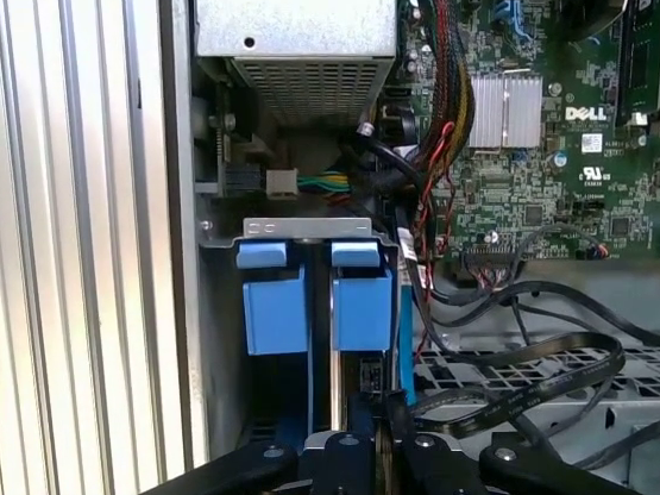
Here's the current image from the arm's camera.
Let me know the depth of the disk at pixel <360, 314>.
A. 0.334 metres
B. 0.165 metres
B
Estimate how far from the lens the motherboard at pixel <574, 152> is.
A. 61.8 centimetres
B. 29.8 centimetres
B
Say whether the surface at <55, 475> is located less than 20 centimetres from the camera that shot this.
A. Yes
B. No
B
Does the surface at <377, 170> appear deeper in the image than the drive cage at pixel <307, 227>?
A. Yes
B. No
A
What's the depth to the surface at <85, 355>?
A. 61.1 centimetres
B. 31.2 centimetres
B
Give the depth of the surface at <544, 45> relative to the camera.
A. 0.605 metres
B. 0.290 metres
B
